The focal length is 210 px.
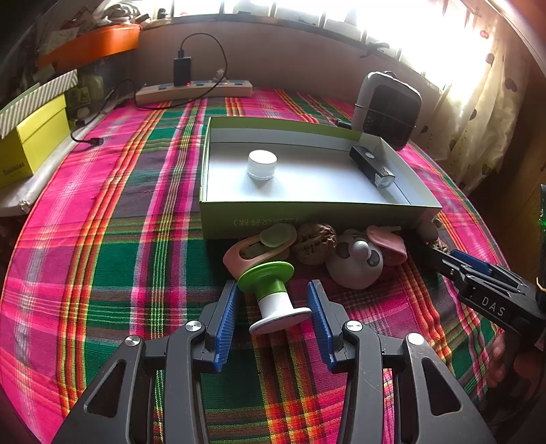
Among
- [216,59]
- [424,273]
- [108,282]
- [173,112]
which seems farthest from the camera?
[216,59]

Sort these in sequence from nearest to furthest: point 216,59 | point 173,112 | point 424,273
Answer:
1. point 424,273
2. point 173,112
3. point 216,59

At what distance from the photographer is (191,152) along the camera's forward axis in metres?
0.215

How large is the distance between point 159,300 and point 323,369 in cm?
10.9

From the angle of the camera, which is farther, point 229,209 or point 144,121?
point 144,121

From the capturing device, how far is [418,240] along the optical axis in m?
0.172

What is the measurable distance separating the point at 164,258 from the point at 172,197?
6.2 cm

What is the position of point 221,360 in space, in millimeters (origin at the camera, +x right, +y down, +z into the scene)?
(-20, 50, 70)

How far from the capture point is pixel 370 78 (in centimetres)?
24.7

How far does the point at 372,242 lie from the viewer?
14.3 centimetres

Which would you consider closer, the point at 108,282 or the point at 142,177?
the point at 108,282

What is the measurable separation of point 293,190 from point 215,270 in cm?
10.6

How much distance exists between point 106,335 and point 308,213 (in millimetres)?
158

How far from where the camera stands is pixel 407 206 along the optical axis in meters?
0.158

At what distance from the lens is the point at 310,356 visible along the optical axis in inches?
4.26

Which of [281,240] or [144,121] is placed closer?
[281,240]

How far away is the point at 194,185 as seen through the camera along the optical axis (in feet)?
0.591

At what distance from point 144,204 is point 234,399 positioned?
0.162m

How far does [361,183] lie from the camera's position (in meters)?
0.226

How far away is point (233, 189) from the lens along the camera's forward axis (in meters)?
0.182

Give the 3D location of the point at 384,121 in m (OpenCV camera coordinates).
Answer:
(0.187, -0.186, 0.284)

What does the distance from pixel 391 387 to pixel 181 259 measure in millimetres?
170

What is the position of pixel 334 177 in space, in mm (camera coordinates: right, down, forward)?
(69, -62, 223)
